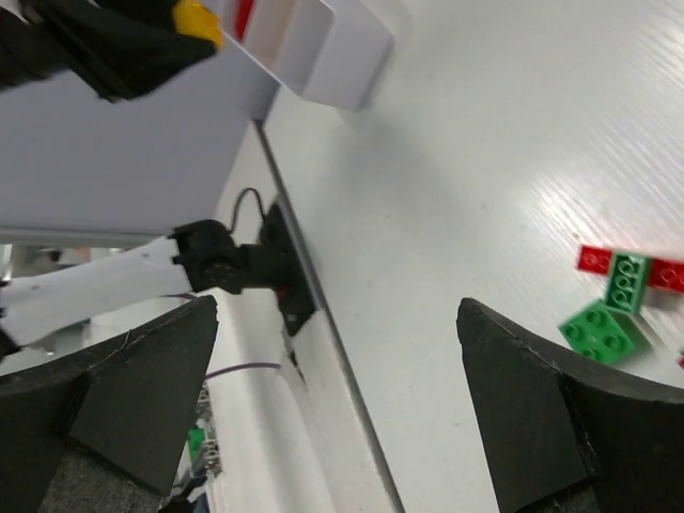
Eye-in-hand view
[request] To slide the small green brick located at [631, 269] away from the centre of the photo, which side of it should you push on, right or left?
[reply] left
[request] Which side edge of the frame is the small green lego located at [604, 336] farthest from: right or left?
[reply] left
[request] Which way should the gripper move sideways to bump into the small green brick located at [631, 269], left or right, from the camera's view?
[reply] right
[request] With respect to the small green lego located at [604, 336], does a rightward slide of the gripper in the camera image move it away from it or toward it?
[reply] toward it
